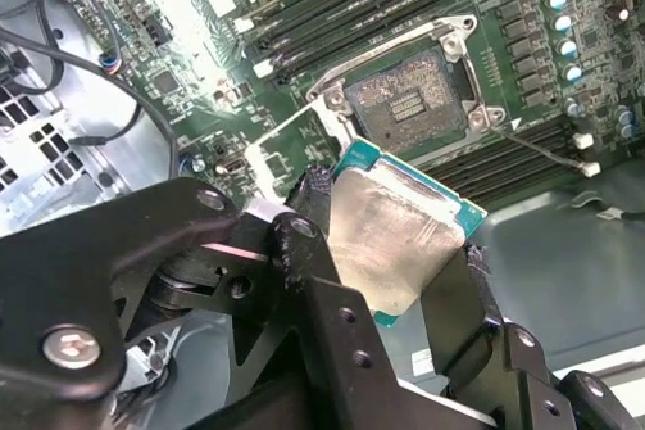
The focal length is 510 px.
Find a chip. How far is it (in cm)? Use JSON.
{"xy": [404, 105], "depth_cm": 29.7}
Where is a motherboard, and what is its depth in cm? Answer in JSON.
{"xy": [273, 60], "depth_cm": 27.3}
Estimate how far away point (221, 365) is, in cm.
34.8
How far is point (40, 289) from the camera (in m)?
0.066
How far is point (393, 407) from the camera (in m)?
0.073
